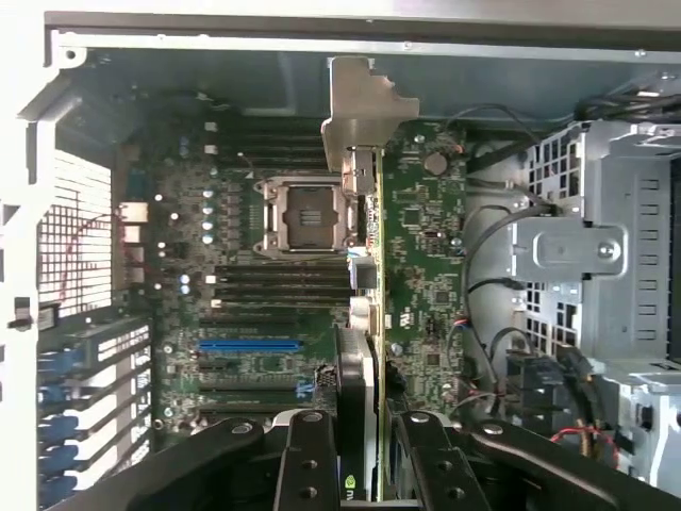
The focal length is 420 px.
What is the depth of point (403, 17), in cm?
23.5
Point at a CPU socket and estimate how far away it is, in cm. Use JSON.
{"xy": [311, 218], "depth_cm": 38.1}
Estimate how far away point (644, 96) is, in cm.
29.4
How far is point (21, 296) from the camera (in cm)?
23.1
